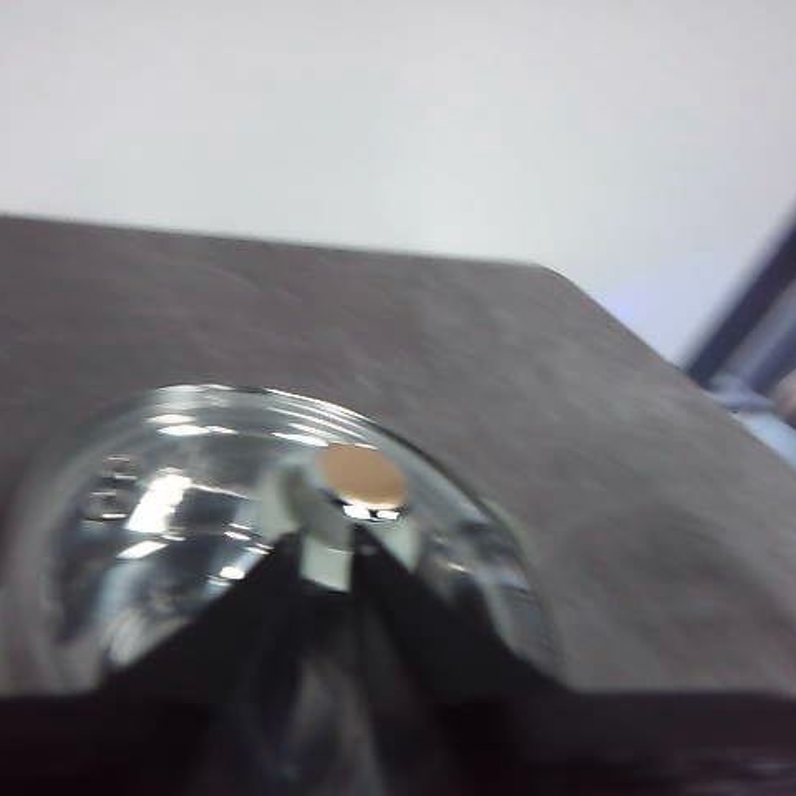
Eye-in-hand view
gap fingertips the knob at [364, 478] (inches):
6
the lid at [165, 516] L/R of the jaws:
left
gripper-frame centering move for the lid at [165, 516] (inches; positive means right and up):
(-3, -4)
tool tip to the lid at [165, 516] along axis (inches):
7
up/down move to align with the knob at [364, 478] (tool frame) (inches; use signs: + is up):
-2
